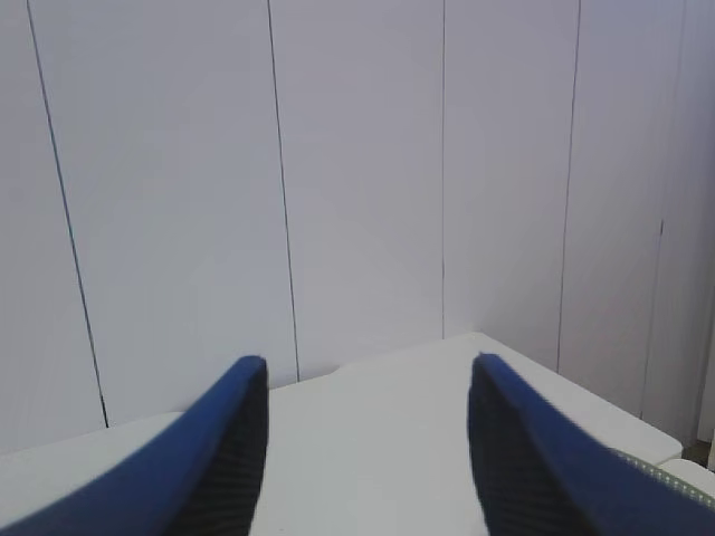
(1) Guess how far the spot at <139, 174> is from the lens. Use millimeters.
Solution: 1035
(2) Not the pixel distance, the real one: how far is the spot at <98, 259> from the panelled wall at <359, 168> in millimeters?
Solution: 559
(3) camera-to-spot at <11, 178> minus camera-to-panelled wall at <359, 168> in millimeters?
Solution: -268
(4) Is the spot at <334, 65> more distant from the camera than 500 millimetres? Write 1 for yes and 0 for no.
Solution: 1
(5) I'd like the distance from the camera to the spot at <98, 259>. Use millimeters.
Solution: 1039
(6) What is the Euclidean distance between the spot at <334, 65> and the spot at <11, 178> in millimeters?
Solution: 635
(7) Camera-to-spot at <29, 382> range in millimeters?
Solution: 1039
